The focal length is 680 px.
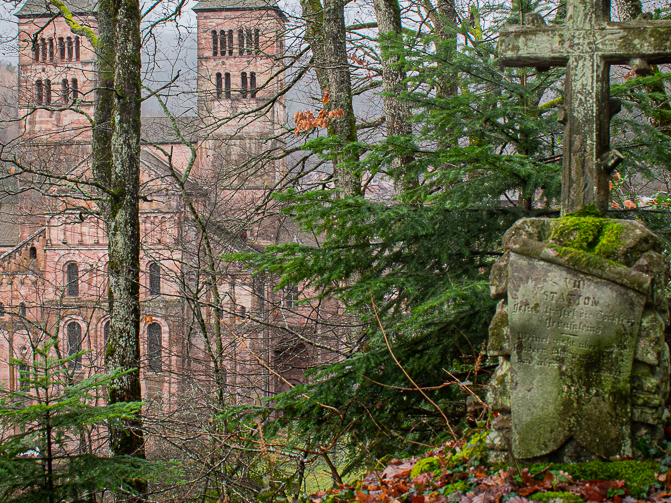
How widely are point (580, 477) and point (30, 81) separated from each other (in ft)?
122

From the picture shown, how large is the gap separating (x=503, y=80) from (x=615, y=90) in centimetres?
86

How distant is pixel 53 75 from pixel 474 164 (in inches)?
1565

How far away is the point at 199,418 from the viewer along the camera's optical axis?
28.1 feet

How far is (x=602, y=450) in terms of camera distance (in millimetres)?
3879

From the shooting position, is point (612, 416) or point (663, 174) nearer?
point (612, 416)

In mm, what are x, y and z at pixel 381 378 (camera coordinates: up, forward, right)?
(-1004, 5575, 363)

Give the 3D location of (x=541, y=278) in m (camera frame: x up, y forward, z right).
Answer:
(-0.15, 3.96, 1.17)

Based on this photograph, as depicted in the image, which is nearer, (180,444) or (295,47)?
(180,444)

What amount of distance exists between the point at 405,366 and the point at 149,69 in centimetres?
633

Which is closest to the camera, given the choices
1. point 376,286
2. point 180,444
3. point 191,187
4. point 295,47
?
point 376,286

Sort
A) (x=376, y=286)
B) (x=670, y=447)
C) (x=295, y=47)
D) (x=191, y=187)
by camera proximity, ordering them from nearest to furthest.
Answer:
(x=670, y=447), (x=376, y=286), (x=295, y=47), (x=191, y=187)

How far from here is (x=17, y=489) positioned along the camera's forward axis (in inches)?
171

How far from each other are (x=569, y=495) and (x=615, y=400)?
68 cm

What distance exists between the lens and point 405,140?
5402 mm

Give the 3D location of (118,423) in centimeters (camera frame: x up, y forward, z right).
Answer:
(-143, 575, -182)

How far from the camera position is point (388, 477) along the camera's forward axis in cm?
446

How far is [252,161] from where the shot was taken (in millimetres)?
9645

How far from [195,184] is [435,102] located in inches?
772

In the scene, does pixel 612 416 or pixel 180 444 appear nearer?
pixel 612 416

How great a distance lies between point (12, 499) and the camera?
4157mm

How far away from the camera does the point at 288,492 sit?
632 cm

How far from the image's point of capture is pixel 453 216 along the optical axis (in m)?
5.54
